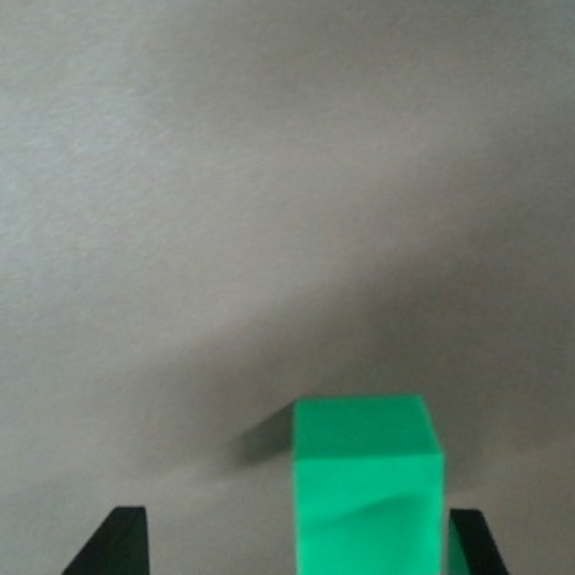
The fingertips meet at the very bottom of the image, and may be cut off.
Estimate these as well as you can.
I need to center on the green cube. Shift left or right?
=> right
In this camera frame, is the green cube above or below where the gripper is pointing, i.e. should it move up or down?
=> up
